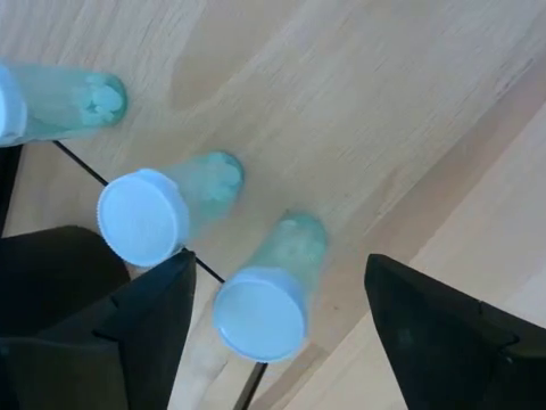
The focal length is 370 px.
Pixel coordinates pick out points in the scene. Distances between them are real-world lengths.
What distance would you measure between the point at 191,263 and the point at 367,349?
0.510 feet

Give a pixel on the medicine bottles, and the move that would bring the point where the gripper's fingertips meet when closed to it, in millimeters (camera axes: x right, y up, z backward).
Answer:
(263,298), offset (-5, -4, 16)

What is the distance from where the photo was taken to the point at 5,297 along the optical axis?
0.503 ft

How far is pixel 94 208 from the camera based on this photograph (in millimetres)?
232

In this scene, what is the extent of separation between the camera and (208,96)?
5.71 inches

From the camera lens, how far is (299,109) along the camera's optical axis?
13.8 cm

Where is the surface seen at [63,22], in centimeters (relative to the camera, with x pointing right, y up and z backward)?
(-8.9, 7.7, -15.0)

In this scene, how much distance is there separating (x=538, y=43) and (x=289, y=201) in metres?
0.094

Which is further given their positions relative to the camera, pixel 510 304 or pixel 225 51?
pixel 510 304

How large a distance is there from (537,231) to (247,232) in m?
0.132

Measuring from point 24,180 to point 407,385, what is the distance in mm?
260

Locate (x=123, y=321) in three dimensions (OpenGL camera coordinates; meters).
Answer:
(-0.027, -0.021, -0.064)

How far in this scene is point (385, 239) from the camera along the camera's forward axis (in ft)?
0.631

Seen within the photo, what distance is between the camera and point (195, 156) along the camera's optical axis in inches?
6.03

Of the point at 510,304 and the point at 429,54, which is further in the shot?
the point at 510,304

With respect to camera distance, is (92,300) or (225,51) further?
(92,300)

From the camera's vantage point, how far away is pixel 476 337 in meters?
0.063

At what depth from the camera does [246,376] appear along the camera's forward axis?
24.3 centimetres
